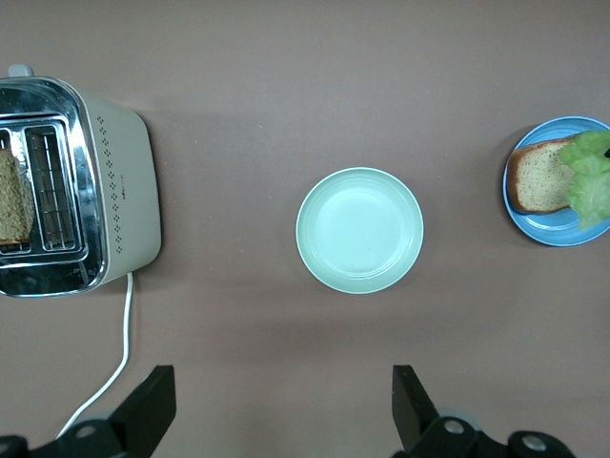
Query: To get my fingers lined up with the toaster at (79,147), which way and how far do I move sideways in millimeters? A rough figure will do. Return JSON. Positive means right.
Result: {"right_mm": -247}
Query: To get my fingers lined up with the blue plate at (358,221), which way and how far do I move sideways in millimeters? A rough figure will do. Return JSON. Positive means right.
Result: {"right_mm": 91}
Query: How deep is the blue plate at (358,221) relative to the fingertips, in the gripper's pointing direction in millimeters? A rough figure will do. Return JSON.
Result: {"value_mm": 435}
